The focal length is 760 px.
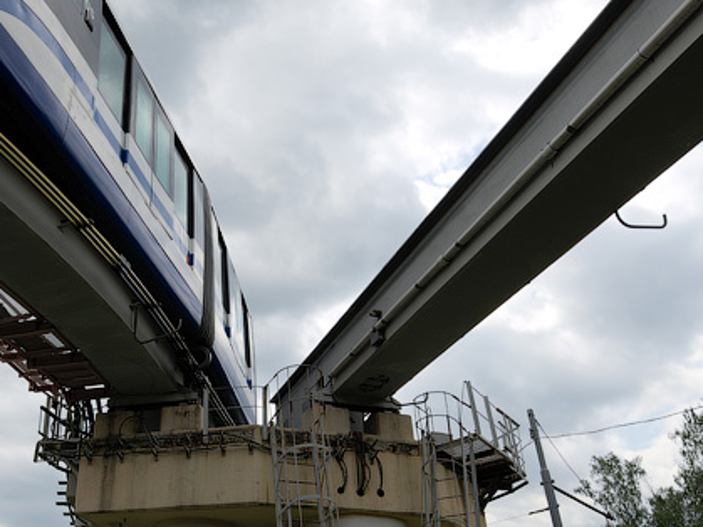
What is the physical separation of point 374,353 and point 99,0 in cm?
651

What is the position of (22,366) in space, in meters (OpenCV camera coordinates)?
(-5.41, 1.67, 11.64)

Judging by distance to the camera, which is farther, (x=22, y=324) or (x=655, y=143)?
(x=22, y=324)

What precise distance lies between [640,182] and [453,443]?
20.5 feet

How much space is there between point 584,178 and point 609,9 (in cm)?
165

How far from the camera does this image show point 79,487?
11.9 meters

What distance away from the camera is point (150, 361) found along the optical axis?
11435mm

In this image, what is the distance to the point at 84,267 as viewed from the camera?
29.7ft

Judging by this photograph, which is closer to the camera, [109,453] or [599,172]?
[599,172]

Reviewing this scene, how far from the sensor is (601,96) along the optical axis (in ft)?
26.9

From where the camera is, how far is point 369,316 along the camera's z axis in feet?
40.9

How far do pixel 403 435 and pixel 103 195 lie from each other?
7541 millimetres

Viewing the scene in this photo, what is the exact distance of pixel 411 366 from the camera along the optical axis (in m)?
12.8

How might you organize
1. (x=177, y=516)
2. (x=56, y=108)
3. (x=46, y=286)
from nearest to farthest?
(x=56, y=108)
(x=46, y=286)
(x=177, y=516)

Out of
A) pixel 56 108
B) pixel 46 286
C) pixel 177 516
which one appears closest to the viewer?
pixel 56 108

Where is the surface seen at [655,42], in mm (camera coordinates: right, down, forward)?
(2633, -1923, 7729)

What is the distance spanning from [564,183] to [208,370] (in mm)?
7069

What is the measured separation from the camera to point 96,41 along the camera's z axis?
31.0ft

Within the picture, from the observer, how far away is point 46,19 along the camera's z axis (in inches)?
308

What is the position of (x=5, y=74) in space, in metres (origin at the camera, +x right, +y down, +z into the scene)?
(-3.23, -1.75, 6.88)

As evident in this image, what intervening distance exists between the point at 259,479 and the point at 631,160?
720cm

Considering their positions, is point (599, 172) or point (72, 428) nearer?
point (599, 172)

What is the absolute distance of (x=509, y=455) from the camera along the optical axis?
45.7 ft
